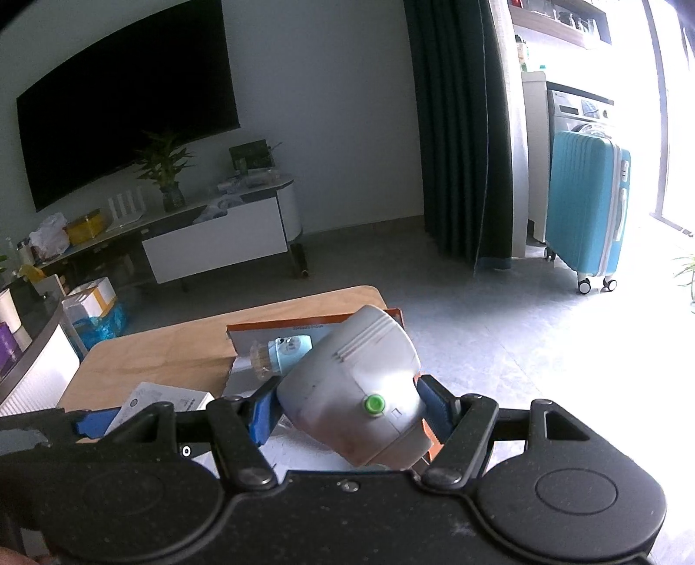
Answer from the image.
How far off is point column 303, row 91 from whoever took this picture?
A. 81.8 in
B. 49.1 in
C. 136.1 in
B. 49.1 in

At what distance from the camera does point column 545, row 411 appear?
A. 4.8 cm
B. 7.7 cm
B. 7.7 cm

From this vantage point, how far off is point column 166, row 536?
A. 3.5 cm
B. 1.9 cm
A. 3.5 cm

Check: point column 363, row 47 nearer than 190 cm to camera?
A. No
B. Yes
B. Yes

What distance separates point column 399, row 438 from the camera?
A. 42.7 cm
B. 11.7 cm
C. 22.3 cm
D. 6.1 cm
B. 11.7 cm

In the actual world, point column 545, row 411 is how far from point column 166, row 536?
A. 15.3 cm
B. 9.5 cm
B. 9.5 cm

